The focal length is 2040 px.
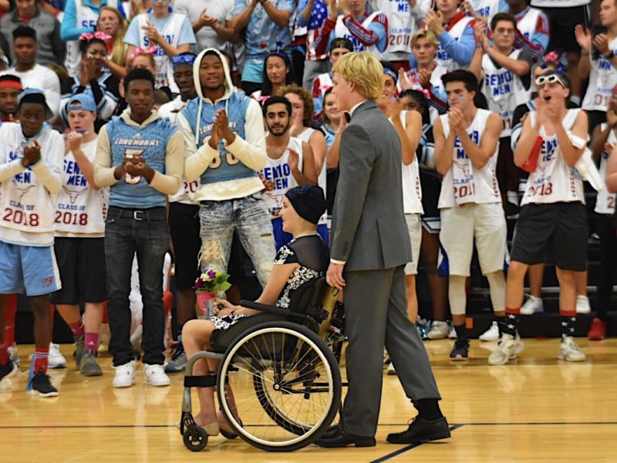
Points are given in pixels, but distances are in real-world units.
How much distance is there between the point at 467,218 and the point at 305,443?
6.23 metres

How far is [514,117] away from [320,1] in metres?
3.19

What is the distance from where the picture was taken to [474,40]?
740 inches

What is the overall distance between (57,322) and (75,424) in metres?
6.18

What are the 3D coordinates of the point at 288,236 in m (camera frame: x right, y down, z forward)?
(-0.14, 0.04, 14.95)

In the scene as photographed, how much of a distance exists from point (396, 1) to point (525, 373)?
7.04 meters

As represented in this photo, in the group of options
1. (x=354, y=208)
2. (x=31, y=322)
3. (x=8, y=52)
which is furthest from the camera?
(x=8, y=52)

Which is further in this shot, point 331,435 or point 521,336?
point 521,336

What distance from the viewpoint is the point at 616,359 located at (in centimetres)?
1478

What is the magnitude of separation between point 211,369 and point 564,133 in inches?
211

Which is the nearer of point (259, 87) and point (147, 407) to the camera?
point (147, 407)

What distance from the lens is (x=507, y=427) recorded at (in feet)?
34.4

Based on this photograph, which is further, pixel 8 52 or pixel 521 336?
pixel 8 52

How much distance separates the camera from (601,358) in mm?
14877

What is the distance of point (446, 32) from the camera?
18632 millimetres

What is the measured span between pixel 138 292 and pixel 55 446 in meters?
5.90

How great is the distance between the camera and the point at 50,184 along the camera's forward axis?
13153mm

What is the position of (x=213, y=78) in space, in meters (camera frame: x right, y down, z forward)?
(-0.64, -1.03, 13.66)

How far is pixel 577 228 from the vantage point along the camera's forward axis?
14617 mm

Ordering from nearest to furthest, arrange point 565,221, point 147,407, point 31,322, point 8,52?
point 147,407, point 565,221, point 31,322, point 8,52

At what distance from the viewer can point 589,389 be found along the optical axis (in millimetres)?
12518

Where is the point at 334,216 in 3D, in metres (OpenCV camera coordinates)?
(0.12, -0.07, 9.66)

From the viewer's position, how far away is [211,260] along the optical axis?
13.5m
